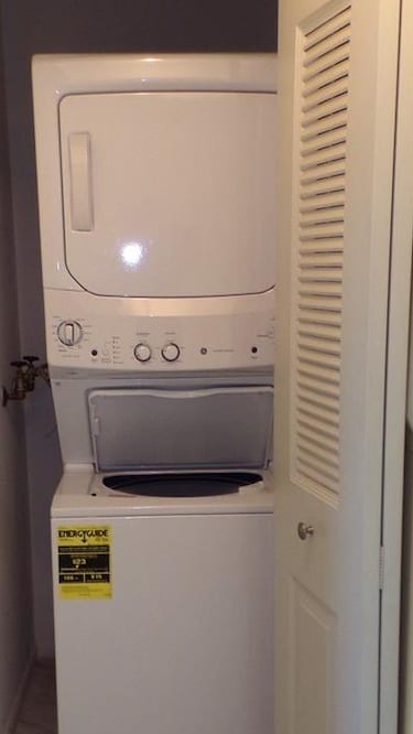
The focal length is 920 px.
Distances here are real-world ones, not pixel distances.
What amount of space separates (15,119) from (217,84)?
100 centimetres

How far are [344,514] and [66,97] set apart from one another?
124 centimetres

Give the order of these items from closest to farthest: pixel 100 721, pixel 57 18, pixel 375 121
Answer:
pixel 375 121 < pixel 100 721 < pixel 57 18

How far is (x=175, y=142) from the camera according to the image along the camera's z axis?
2.27m

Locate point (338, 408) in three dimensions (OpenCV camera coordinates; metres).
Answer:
(0.23, 0.07, 1.61)

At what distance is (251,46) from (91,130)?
3.14 ft

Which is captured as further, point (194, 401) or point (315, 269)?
point (194, 401)

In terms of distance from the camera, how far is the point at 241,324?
2.31m

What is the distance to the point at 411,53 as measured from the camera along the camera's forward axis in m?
1.44

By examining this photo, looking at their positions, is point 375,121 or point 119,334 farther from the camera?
point 119,334

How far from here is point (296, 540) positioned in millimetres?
1836

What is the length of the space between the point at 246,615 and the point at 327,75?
4.11 feet

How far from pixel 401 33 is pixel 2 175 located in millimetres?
1712

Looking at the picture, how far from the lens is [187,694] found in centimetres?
224

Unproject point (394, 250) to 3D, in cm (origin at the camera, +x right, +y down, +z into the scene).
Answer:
(29, -18, 147)

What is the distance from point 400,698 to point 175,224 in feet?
4.06

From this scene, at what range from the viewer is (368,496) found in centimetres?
151

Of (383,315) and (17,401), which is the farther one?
(17,401)

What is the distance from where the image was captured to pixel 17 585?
288 centimetres

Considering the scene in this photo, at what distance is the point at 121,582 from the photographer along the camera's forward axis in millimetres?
2191

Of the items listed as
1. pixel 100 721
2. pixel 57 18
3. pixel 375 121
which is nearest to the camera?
pixel 375 121

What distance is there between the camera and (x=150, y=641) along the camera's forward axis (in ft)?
7.26

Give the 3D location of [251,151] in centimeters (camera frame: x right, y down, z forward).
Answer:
(11, -52, 229)
